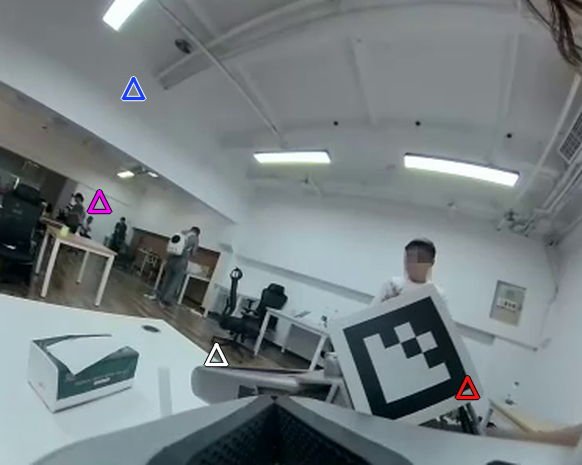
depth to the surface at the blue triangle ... 9.7 ft.
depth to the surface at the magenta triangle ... 15.8 ft.
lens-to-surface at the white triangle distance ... 8.6 ft.
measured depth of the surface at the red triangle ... 0.3 ft.
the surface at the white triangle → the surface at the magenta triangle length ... 16.2 ft.
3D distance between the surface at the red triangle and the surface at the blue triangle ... 14.4 ft.
